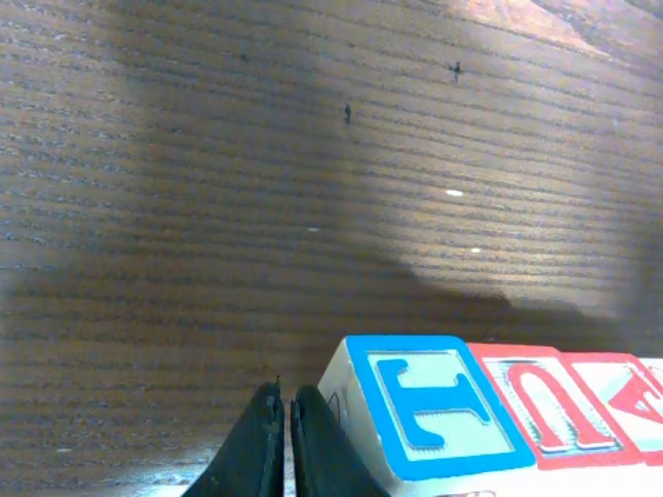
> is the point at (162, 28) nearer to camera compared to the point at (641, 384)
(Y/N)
Y
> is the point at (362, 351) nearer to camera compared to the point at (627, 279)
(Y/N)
Y
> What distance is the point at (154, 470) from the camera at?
Estimated at 98mm.
